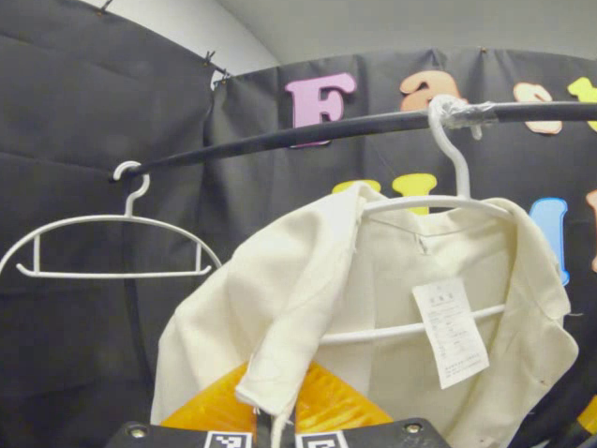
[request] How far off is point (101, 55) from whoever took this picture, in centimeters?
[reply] It's about 70.9 cm away.
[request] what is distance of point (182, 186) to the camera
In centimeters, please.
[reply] Estimated at 100.9 cm.
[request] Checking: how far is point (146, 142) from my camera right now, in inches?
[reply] Looks like 35.1 in.
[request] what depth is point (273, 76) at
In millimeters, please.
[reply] Around 1139 mm.
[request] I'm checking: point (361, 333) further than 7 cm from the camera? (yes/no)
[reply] Yes
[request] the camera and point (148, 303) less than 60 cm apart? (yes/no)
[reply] No
